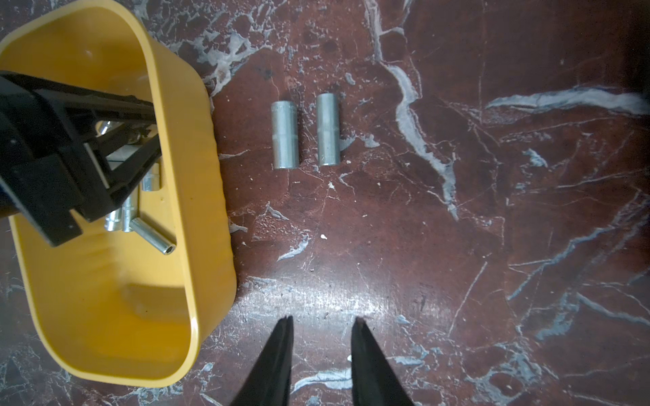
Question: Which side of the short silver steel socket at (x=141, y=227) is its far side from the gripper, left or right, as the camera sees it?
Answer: Left.

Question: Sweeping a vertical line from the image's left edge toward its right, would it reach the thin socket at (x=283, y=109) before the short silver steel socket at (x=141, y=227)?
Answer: No.

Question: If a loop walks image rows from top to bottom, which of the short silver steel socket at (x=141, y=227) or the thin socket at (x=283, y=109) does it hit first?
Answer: The thin socket.

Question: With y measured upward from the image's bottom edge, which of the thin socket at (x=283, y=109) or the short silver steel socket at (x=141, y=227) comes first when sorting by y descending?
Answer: The thin socket.

